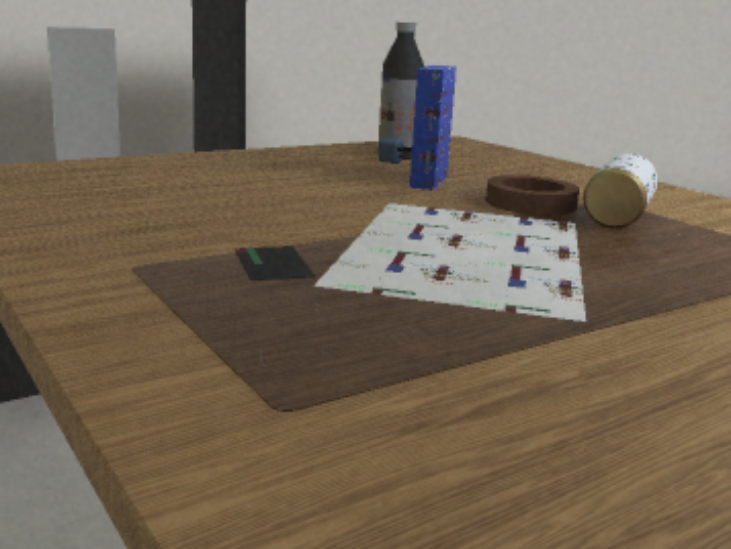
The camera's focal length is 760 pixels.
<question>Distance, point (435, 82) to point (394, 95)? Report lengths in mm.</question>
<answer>209 mm</answer>
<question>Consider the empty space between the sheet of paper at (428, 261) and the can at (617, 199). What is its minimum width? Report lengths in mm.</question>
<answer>17 mm</answer>
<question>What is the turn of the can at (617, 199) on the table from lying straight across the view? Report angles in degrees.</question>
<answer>64 deg</answer>
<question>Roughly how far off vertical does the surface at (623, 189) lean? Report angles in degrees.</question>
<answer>1 deg</answer>
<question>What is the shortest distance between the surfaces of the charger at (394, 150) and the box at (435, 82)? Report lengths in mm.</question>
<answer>61 mm</answer>
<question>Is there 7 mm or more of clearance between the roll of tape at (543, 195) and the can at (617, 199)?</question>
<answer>yes</answer>
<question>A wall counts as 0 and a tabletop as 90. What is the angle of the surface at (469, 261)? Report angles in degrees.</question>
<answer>90 deg</answer>
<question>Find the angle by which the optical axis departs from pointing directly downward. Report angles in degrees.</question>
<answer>71 deg</answer>
